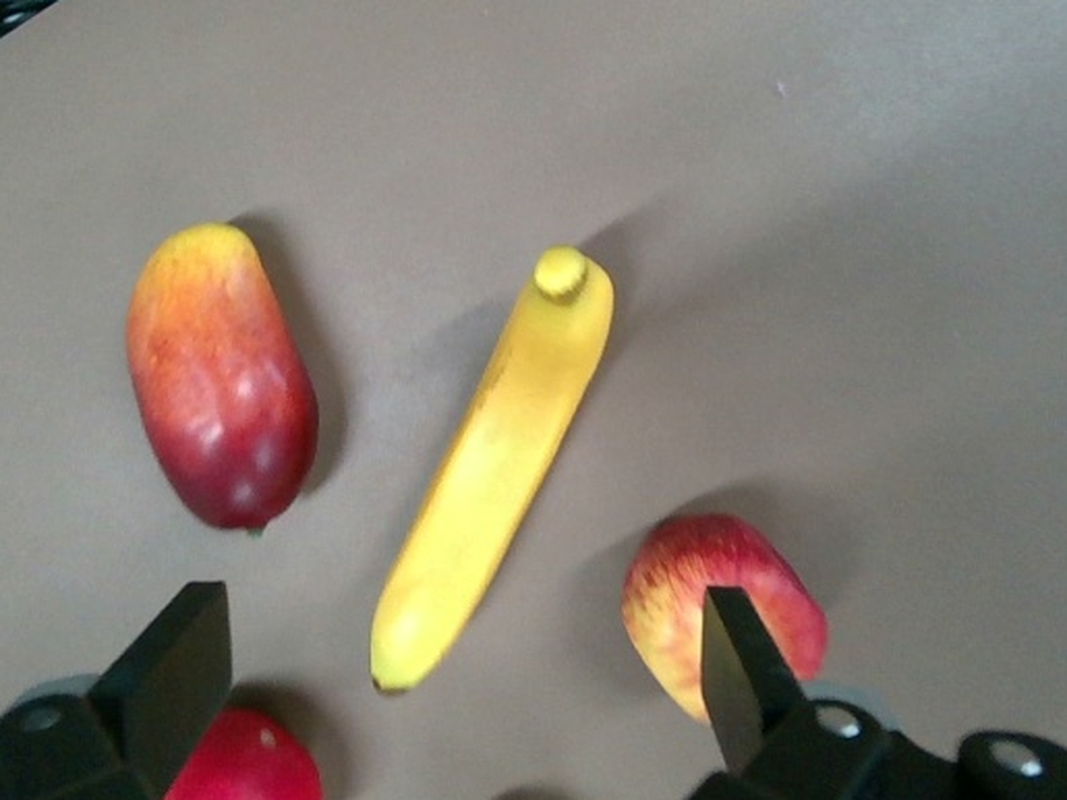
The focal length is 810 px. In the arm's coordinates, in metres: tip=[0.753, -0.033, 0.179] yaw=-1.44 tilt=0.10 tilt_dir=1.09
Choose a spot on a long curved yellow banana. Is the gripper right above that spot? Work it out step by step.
Long curved yellow banana: pixel (494, 469)
Going straight down, the gripper lands at: (520, 475)
Error right in the image: about -0.010 m
Error up in the image: about 0.002 m
Image right, in the arm's axes = (cos(yaw), sin(yaw)) = (cos(-1.44), sin(-1.44)) = (0.130, -0.991)
Image up, in the arm's axes = (-sin(yaw), cos(yaw)) = (0.991, 0.130)
Move = error right * image right + error up * image up = -0.010 * (0.130, -0.991) + 0.002 * (0.991, 0.130) = (0.001, 0.010) m
Target = tip + move = (0.753, -0.033) + (0.001, 0.010) = (0.754, -0.023) m
Length of the move = sqrt(0.001^2 + 0.010^2) = 0.010 m
Lined up (within 0.02 m)? 0.010 < 0.02, so yes
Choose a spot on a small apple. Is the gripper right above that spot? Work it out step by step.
Small apple: pixel (249, 765)
Going straight down, the gripper lands at: (520, 475)
Error right in the image: about -0.108 m
Error up in the image: about -0.116 m
Image right, in the arm's axes = (cos(yaw), sin(yaw)) = (cos(-1.44), sin(-1.44)) = (0.130, -0.991)
Image up, in the arm's axes = (-sin(yaw), cos(yaw)) = (0.991, 0.130)
Move = error right * image right + error up * image up = -0.108 * (0.130, -0.991) + (-0.116) * (0.991, 0.130) = (-0.129, 0.092) m
Target = tip + move = (0.753, -0.033) + (-0.129, 0.092) = (0.624, 0.059) m
Length of the move = sqrt((-0.129)^2 + 0.092^2) = 0.158 m
Lined up (within 0.02 m)? 0.158 >= 0.02, so no
